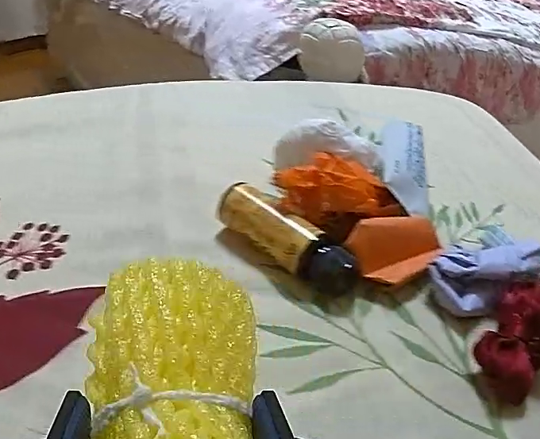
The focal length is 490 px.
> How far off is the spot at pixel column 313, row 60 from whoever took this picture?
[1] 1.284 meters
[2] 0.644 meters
2
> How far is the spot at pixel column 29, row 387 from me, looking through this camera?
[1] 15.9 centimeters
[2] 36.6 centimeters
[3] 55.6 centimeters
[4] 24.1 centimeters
1
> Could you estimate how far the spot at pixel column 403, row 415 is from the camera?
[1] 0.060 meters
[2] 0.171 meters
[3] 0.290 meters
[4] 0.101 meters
2
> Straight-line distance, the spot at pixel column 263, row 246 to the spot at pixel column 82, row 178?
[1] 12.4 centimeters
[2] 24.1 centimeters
1
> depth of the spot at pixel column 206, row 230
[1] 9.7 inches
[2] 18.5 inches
1
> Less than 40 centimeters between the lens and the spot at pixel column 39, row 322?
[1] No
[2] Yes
2
